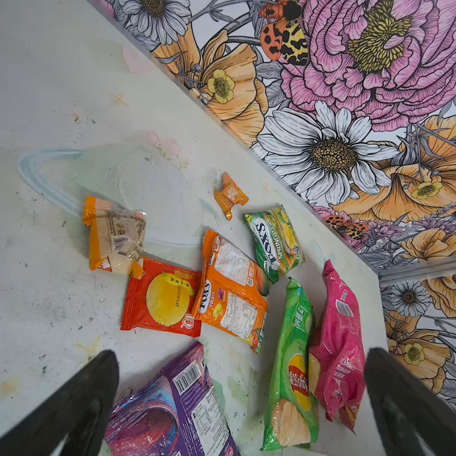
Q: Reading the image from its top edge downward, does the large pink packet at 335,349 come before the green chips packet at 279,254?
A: no
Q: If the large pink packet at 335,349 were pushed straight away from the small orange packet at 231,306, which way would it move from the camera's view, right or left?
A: right
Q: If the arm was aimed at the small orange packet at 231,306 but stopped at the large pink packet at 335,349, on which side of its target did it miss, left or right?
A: right
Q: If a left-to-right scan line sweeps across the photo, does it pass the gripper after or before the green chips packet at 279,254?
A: before
